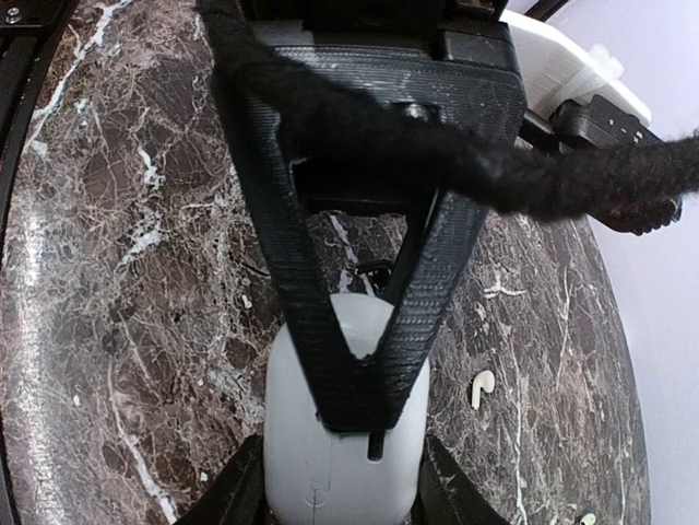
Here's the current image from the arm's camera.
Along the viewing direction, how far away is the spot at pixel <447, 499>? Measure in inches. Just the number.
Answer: 2.5
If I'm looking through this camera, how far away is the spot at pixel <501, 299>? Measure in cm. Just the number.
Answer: 31.7
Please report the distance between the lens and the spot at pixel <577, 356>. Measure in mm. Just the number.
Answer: 359
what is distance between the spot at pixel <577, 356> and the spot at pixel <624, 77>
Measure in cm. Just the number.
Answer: 48.8
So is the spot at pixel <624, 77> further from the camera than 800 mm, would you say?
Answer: no
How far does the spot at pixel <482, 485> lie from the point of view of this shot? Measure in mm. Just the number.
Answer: 231
